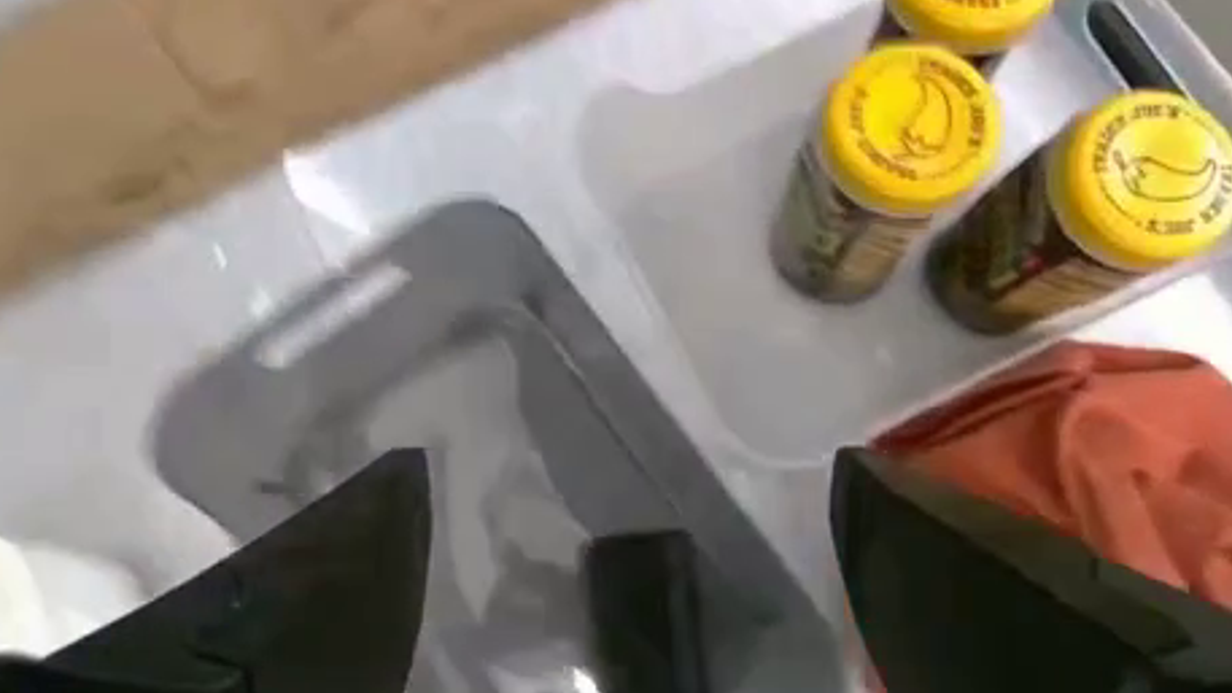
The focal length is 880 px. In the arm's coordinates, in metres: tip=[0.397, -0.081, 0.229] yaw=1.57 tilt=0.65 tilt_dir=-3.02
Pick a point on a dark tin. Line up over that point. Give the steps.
Dark tin: pixel (642, 629)
Spot straight below the gripper: (644, 545)
Offset right in the image ≈ -0.001 m
Offset up in the image ≈ -0.023 m
Image right, in the arm's axes = (cos(yaw), sin(yaw)) = (cos(1.57), sin(1.57)) = (0.001, 1.000)
Image up, in the arm's axes = (-sin(yaw), cos(yaw)) = (-1.000, 0.001)
Move = offset right × image right + offset up × image up = -0.001 × (0.001, 1.000) + (-0.023) × (-1.000, 0.001) = (0.023, -0.001) m
Target = tip + move = (0.397, -0.081) + (0.023, -0.001) = (0.420, -0.082) m
Length of the move = √(0.023² + (-0.001)²) = 0.023 m
Already lined up (within 0.02 m)? 0.023 ≥ 0.02, so no
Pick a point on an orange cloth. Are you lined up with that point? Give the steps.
Orange cloth: pixel (1138, 467)
Spot straight below the gripper: (644, 545)
Offset right in the image ≈ 0.163 m
Offset up in the image ≈ 0.027 m
Image right, in the arm's axes = (cos(yaw), sin(yaw)) = (cos(1.57), sin(1.57)) = (0.001, 1.000)
Image up, in the arm's axes = (-sin(yaw), cos(yaw)) = (-1.000, 0.001)
Move = offset right × image right + offset up × image up = 0.163 × (0.001, 1.000) + 0.027 × (-1.000, 0.001) = (-0.027, 0.163) m
Target = tip + move = (0.397, -0.081) + (-0.027, 0.163) = (0.370, 0.082) m
Length of the move = √((-0.027)² + 0.163²) = 0.165 m
Lined up (within 0.02 m)? 0.165 ≥ 0.02, so no
